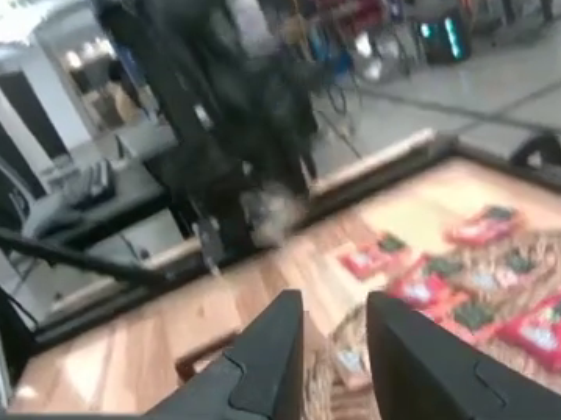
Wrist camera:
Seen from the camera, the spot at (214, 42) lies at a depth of 44.9 cm.
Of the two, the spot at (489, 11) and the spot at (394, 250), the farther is the spot at (489, 11).
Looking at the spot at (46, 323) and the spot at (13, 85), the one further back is the spot at (13, 85).
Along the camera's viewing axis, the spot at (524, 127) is 292.1 cm out.
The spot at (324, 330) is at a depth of 53.0 cm.
